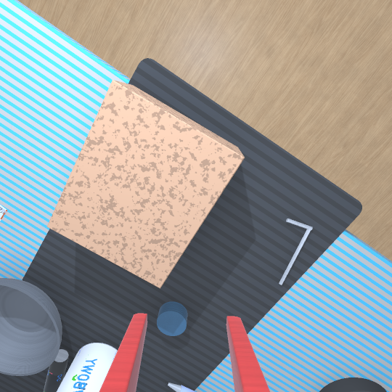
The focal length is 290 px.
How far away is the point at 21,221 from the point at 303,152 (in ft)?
3.64

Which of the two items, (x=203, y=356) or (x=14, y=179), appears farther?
(x=203, y=356)

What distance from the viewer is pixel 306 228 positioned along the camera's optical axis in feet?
1.00

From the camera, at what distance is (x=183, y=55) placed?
1.12 metres

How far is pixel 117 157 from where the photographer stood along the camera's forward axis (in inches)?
9.17

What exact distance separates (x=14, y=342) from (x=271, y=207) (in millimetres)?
353

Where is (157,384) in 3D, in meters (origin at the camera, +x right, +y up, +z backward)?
(-0.051, -0.246, -0.382)

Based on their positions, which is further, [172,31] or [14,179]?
[172,31]

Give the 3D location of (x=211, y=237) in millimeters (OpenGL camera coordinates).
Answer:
(16, -45, -317)

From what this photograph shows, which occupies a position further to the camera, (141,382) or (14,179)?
(141,382)

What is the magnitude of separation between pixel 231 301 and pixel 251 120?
3.150 ft

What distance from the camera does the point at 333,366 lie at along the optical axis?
0.36 metres

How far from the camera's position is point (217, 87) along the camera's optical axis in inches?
45.38

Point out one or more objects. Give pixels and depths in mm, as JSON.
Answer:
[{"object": "box", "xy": [143, 184], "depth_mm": 238}, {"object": "bowl", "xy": [8, 326], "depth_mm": 359}, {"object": "battery", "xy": [57, 372], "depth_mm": 358}, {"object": "cap", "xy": [172, 319], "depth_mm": 330}, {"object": "hex key", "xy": [298, 248], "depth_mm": 312}]

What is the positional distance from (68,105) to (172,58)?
0.95 meters

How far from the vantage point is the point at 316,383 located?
14.49 inches

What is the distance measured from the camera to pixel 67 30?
1.11 m

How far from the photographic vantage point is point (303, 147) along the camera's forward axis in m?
1.21
